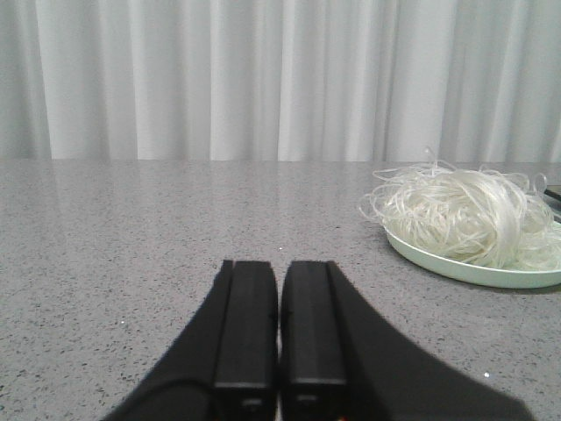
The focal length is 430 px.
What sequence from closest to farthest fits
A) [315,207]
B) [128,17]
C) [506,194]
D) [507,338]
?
[507,338] < [506,194] < [315,207] < [128,17]

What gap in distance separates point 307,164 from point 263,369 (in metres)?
0.715

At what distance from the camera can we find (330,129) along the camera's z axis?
817 millimetres

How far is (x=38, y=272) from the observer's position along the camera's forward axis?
36.9 cm

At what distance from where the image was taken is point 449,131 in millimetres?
827

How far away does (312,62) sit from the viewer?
77.2cm

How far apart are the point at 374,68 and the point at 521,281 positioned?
516 millimetres

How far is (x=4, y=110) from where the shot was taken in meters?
0.769

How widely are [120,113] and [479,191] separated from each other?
2.087ft

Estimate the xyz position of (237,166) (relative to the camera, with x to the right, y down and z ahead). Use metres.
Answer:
(-0.078, -0.044, 0.759)

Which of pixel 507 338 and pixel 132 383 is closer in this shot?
pixel 132 383

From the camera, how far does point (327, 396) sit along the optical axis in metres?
0.076

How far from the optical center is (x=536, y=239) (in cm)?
36.9

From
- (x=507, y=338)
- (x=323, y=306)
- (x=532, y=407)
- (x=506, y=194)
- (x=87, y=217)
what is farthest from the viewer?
(x=87, y=217)

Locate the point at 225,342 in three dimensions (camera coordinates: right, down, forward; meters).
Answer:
(-0.010, 0.028, 0.081)

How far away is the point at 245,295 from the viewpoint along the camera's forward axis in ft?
0.318

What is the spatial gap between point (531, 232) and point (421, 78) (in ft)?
1.549

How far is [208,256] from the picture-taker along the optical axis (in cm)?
40.4

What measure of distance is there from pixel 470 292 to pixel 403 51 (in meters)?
0.554

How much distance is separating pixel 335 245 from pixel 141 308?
198 millimetres

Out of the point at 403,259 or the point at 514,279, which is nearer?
the point at 514,279

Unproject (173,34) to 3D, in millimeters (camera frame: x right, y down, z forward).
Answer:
(-186, -271, 750)

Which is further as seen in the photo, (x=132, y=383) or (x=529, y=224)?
(x=529, y=224)
